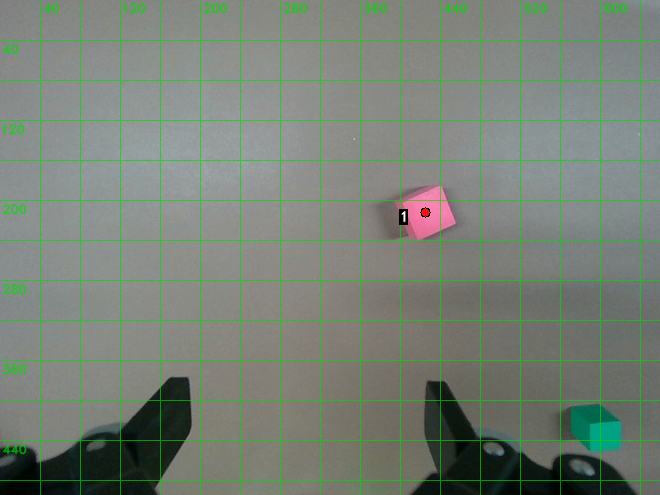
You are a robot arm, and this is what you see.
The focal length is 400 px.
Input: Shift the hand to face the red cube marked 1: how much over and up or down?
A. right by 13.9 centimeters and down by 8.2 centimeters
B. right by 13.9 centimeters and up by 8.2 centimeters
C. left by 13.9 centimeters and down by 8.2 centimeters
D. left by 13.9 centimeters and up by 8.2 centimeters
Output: B
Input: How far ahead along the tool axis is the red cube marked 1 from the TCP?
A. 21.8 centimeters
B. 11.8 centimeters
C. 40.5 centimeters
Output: C
